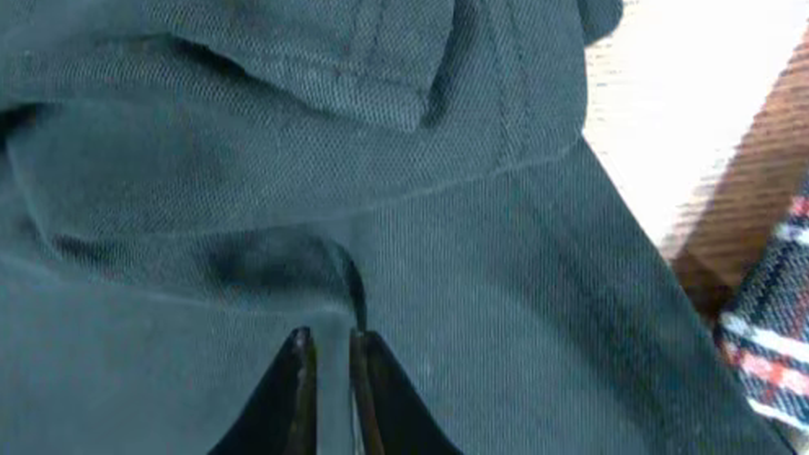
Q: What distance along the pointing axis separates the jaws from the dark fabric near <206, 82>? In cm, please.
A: 5.1 centimeters
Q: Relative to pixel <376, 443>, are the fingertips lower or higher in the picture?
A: Higher
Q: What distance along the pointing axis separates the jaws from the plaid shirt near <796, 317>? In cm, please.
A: 1.3 centimeters
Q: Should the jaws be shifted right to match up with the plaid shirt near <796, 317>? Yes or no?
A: Yes
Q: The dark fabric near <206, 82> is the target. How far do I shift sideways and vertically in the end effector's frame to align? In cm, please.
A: Left 3.3 centimeters and up 3.5 centimeters
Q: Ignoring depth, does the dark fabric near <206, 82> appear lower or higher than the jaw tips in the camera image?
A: Higher
